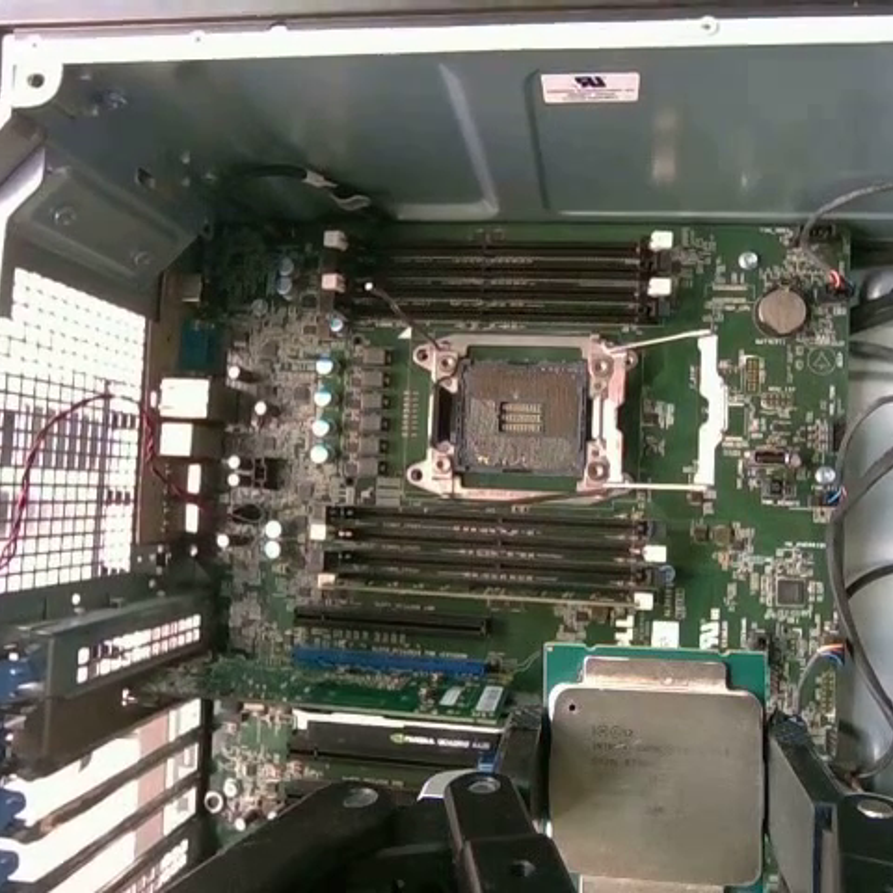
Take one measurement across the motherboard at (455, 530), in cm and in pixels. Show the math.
Physical span ≈ 27.6 cm
Edges: (217, 529), (820, 534)
Span in pixels = √((820 − 217)² + (534 − 529)²) = 603 px
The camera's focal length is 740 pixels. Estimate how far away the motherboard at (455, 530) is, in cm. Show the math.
Distance from the camera = focal length × physical span ÷ span in pixels = 740 × 27.6 ÷ 603 = 33.9 cm
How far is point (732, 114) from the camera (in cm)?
24.2
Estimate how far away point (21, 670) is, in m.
0.240
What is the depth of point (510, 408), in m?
0.338
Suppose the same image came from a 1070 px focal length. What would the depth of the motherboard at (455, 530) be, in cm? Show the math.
Distance from the camera = focal length × physical span ÷ span in pixels = 1070 × 27.6 ÷ 603 = 49.0 cm
